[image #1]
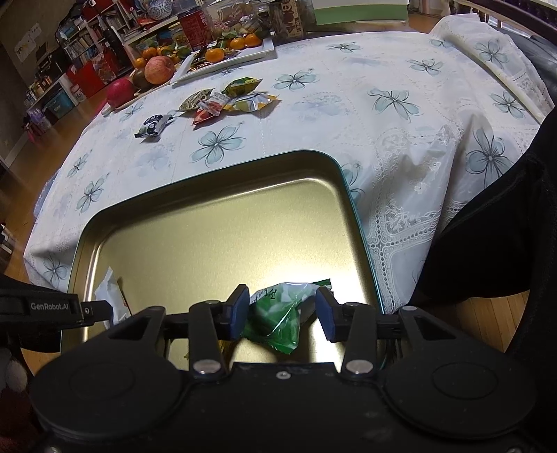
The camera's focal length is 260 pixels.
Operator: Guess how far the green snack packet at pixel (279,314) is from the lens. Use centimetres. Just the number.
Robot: 13.1
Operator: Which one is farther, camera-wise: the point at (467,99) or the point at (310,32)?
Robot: point at (310,32)
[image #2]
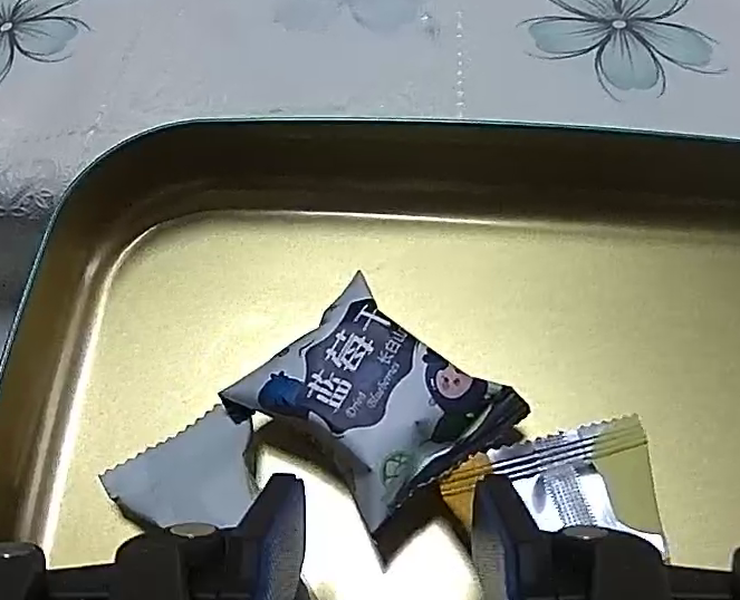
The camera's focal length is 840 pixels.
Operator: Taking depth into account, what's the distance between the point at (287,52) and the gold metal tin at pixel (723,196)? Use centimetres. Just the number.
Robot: 16.3
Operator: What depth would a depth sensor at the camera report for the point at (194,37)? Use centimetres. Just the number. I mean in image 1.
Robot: 57.9
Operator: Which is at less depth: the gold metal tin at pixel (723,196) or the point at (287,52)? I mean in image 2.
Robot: gold metal tin at pixel (723,196)
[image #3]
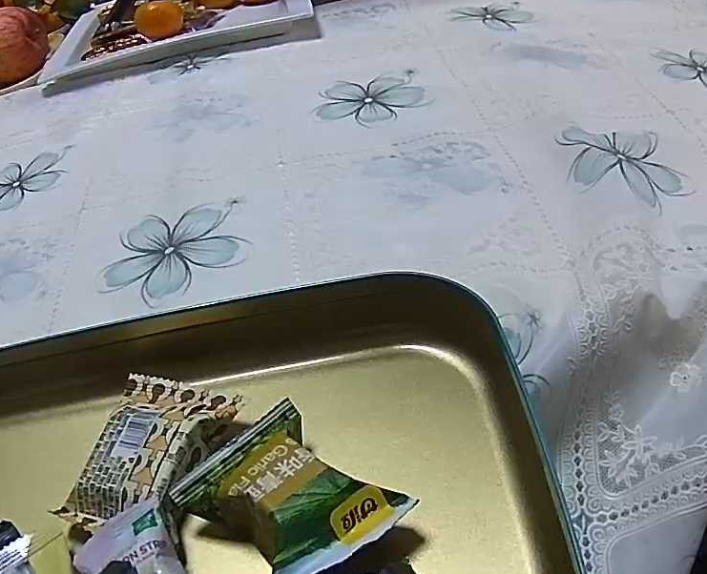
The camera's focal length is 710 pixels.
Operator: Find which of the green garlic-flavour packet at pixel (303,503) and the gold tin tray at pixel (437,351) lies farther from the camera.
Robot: gold tin tray
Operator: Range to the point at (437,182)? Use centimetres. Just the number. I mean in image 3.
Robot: 38.1
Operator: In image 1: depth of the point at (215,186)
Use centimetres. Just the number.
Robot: 25.9
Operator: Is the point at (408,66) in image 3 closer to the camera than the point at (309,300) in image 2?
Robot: no
